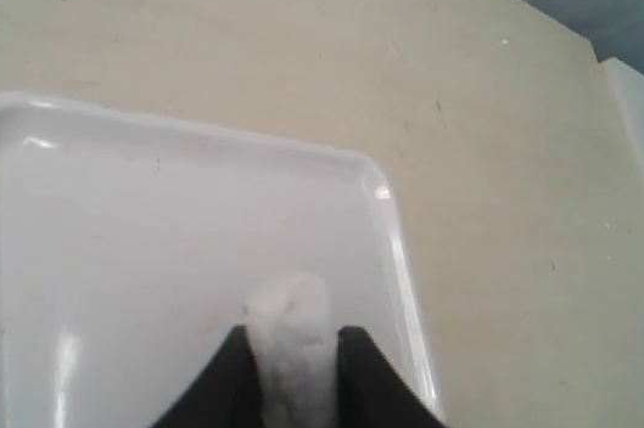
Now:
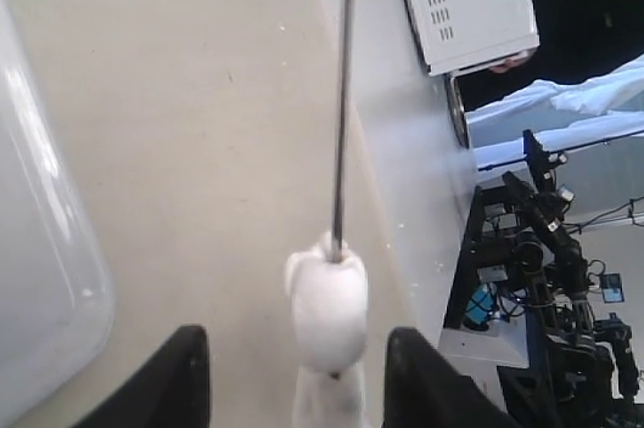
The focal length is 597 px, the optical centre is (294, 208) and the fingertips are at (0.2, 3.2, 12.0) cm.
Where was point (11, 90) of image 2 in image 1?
[394, 259]
